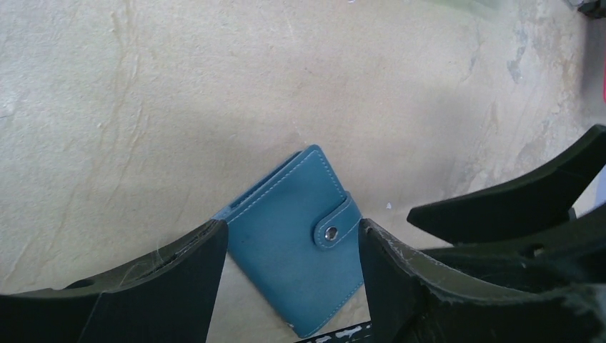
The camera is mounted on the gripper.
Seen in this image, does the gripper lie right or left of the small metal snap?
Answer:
Left
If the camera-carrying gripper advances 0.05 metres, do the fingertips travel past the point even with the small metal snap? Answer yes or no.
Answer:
Yes
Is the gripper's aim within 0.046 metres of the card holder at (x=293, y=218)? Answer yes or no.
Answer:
Yes
